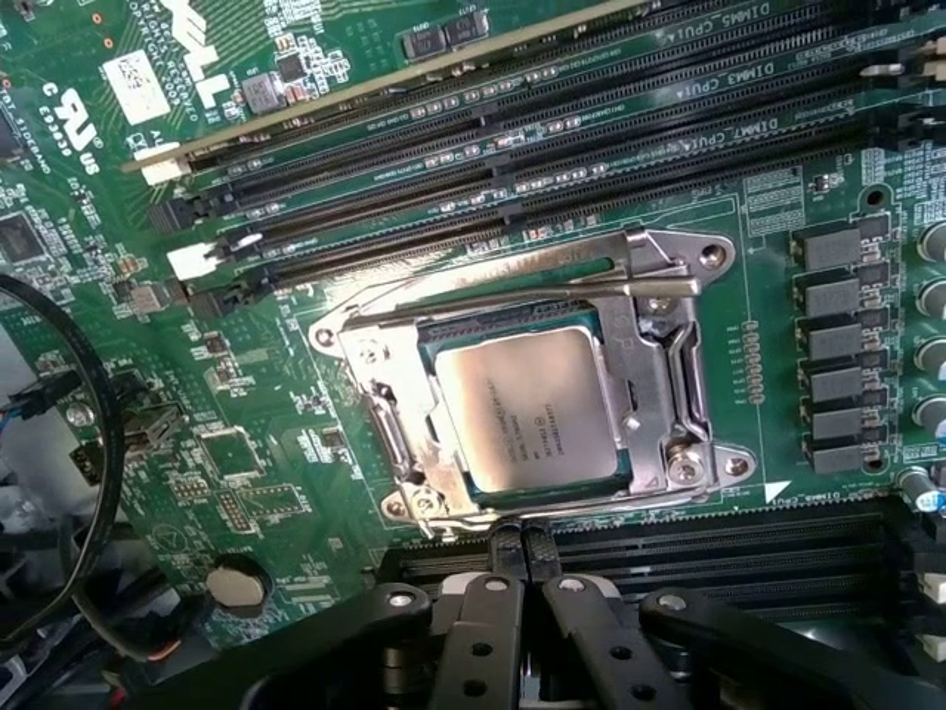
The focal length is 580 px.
After the wrist spins the camera half a turn around its viewing axis, where would the metal-framed socket be relative to the cpu: right or left?
Left
Would cropping away the right half of this picture keep the metal-framed socket in view?
No
